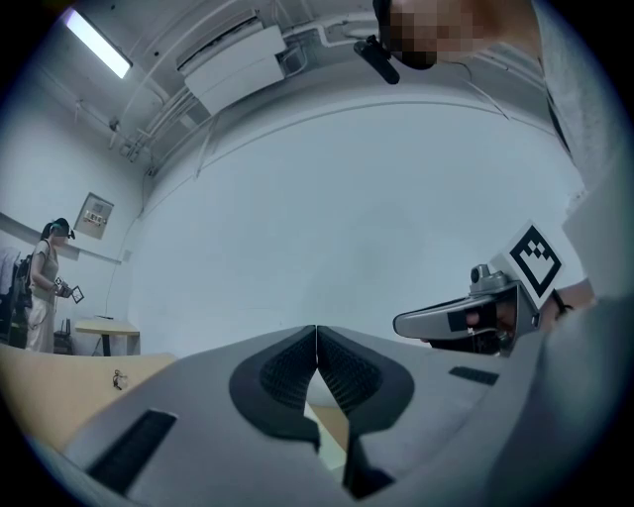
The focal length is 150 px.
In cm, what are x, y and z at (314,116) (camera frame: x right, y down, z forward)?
(-1.9, -93.5, 80.8)

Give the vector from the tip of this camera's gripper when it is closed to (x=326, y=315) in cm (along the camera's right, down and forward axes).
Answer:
(2.0, 13.7, 32.8)

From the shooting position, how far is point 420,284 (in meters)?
0.388

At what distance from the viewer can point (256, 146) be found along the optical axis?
0.879 m

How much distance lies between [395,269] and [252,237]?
0.570m

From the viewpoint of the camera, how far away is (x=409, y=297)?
387 mm

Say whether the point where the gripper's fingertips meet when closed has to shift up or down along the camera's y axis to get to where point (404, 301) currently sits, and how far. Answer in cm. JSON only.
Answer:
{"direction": "down", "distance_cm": 8.7}

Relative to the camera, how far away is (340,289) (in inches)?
17.76

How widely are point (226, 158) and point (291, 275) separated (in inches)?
44.40

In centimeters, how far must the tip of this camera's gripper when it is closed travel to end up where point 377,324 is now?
35.8

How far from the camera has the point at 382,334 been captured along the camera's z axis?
1.233 ft

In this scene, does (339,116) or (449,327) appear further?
(339,116)

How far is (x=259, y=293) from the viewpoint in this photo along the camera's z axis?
20.73 inches

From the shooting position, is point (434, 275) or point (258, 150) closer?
point (434, 275)

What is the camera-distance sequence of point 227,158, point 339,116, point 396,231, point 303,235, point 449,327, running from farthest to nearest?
point 227,158, point 339,116, point 303,235, point 396,231, point 449,327

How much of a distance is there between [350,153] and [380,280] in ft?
1.905

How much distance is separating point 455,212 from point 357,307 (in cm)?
48.4

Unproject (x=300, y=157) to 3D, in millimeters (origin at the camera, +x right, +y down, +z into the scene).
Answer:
(-86, -496, 697)

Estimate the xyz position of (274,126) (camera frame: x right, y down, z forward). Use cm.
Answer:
(-31.6, -95.0, 89.6)

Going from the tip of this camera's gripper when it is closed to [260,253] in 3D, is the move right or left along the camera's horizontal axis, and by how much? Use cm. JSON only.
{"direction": "left", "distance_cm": 23.9}

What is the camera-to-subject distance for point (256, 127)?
3.492ft

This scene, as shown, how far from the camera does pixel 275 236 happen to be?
0.582m

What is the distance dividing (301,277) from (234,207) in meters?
0.559

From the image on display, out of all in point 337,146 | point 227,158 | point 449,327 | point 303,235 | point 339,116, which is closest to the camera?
point 449,327

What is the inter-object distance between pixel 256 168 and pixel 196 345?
1.005 meters

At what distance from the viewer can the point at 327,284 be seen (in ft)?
1.530

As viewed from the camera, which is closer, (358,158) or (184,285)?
(358,158)
